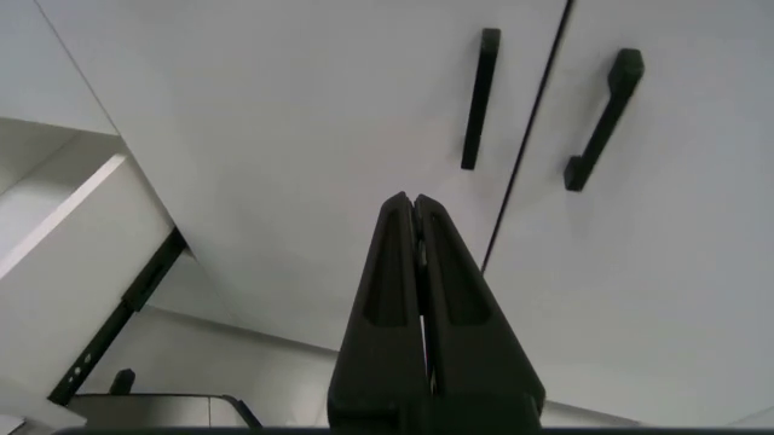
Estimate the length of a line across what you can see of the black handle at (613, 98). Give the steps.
Actual size ≈ 9.0 cm
Endpoints: (571, 190), (636, 49)
Apparent size = √((636 - 571)² + (190 - 49)²) = 155 px
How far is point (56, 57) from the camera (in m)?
0.333
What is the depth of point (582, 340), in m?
0.457
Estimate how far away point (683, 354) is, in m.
0.436
